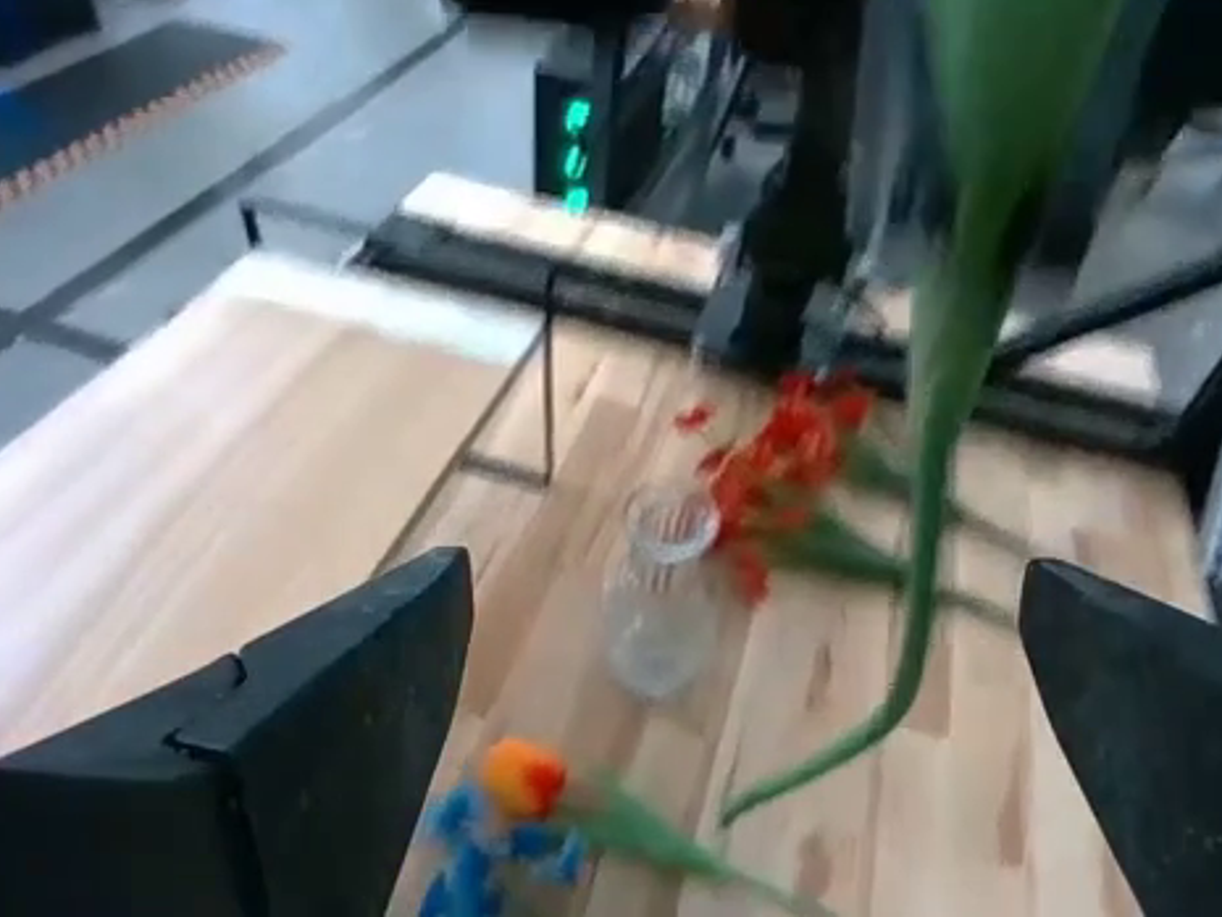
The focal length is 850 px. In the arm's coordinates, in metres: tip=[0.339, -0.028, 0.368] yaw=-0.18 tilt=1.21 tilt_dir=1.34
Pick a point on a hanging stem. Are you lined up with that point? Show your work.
Hanging stem: at (955, 366)
Where the gripper would land if it went straight down: (761, 599)
Gap right in the image: about 0.010 m
Gap up in the image: about -0.005 m (measured parallel to the ground, though from here the point appears above the landing spot)
Image right, in the arm's axes = (cos(yaw), sin(yaw)) = (cos(-0.18), sin(-0.18)) = (0.984, -0.179)
Image up, in the arm's axes = (-sin(yaw), cos(yaw)) = (0.179, 0.984)
Move = gap right * image right + gap up * image up = 0.010 * (0.984, -0.179) + (-0.005) * (0.179, 0.984) = (0.009, -0.007) m
Goal = tip + move = (0.339, -0.028) + (0.009, -0.007) = (0.348, -0.035) m
Distance to move = sqrt(0.009^2 + (-0.007)^2) = 0.011 m
Lined up (within 0.02 m)? 0.011 < 0.02, so yes
